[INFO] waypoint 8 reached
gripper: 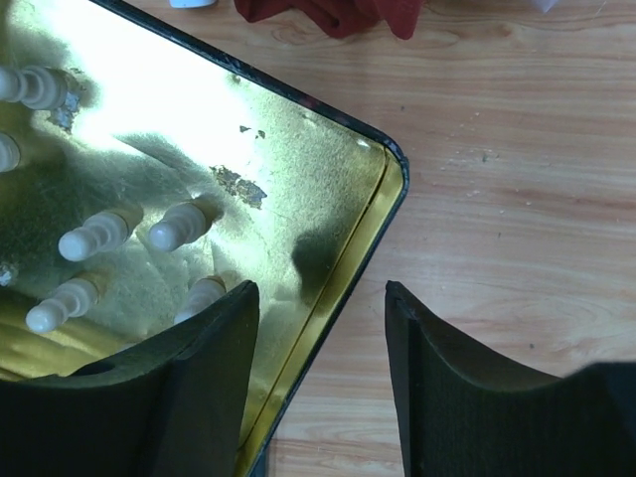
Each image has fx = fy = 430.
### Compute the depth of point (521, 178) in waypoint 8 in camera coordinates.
28.8 cm

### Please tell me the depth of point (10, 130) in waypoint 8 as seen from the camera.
16.7 cm

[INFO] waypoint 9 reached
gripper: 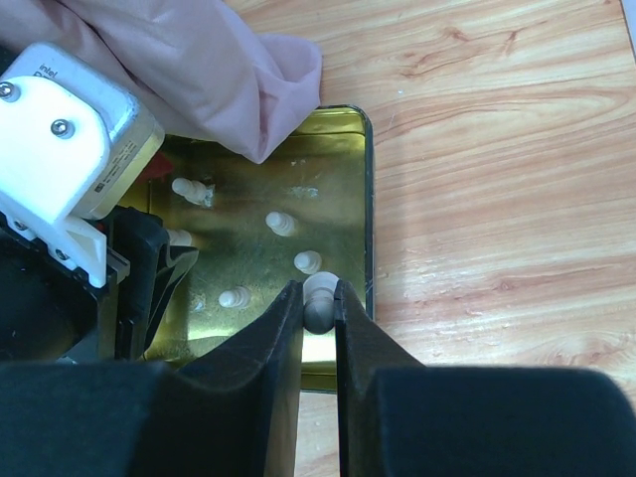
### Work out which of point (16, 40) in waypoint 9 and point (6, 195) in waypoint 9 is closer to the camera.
Point (6, 195) in waypoint 9

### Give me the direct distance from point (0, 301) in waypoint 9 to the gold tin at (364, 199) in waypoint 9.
20.6 cm

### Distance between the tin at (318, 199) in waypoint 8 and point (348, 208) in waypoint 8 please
1.3 cm

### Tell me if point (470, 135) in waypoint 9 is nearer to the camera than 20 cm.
Nope

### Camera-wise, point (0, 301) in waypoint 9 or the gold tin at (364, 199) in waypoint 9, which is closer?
Point (0, 301) in waypoint 9

